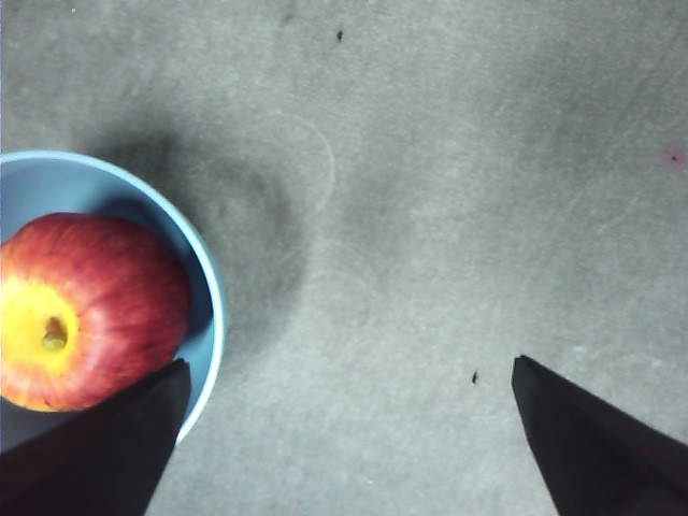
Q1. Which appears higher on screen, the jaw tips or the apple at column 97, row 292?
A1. The apple at column 97, row 292.

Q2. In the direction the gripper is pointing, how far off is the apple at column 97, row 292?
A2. Approximately 3.7 cm.

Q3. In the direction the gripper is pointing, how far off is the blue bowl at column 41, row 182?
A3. Approximately 7.5 cm.

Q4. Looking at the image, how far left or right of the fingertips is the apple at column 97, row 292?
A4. 8.2 cm to the left.

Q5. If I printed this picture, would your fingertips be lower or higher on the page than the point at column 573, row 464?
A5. Higher.

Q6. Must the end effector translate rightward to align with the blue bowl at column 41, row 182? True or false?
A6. False.

